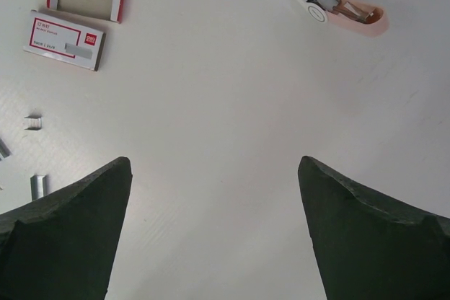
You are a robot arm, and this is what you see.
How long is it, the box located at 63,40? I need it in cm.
~6.7 cm
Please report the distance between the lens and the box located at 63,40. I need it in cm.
~29.1 cm
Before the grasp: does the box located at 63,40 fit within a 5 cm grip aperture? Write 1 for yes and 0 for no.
1
